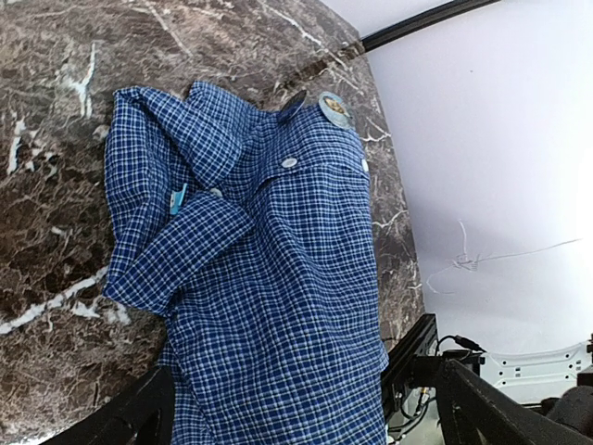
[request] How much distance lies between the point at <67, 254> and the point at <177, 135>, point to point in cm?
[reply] 11.9
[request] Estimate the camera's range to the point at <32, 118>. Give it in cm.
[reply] 16.1
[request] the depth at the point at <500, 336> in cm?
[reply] 59.6
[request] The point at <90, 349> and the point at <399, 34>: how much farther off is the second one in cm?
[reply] 51.7
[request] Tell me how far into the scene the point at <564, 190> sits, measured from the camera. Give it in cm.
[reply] 49.5
